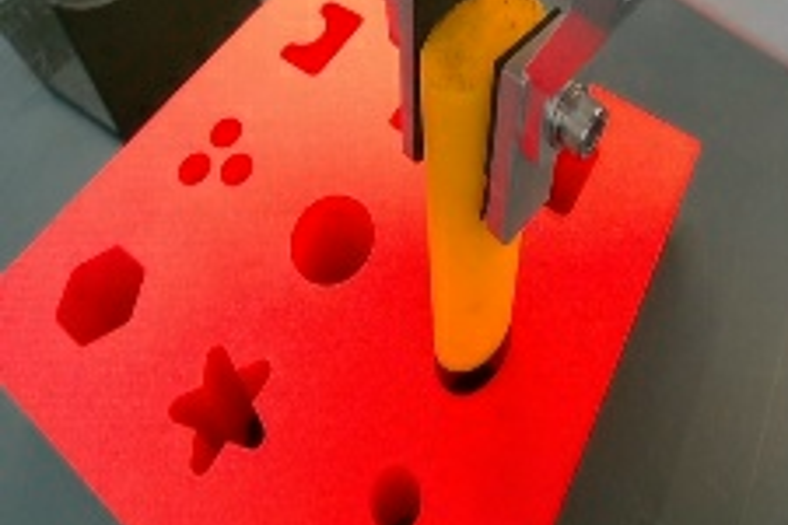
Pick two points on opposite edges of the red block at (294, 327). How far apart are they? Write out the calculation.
Physical span ≈ 22.8 cm
Edge pixels: (64, 214), (576, 466)
Apparent span = sqrt((576 - 64)^2 + (466 - 214)^2) = 571 px
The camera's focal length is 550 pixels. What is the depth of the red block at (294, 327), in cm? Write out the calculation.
Distance from the camera = focal length * physical span / apparent span = 550 * 22.8 / 571 = 22.0 cm
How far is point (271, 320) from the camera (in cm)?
21.3
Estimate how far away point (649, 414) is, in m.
0.243
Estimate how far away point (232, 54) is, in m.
0.280
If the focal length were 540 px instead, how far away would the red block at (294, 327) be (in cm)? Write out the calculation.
Distance from the camera = focal length * physical span / apparent span = 540 * 22.8 / 571 = 21.6 cm
